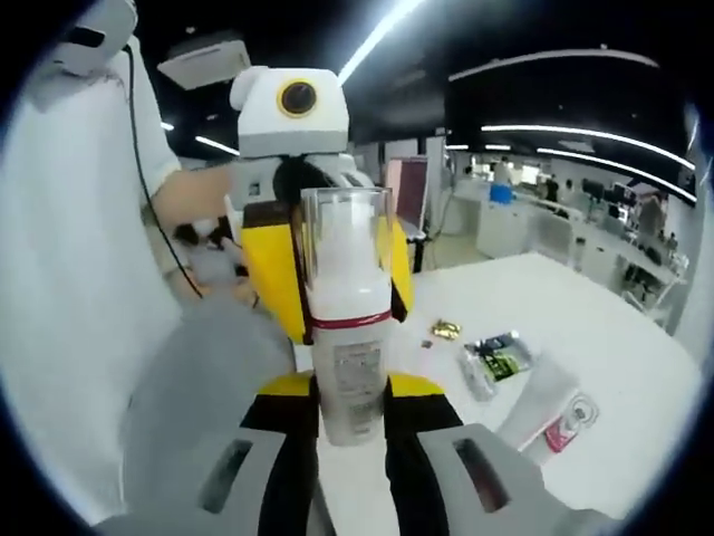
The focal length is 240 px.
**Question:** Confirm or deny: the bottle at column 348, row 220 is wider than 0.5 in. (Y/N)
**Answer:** Y

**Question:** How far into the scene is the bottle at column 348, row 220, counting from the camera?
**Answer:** 68 mm

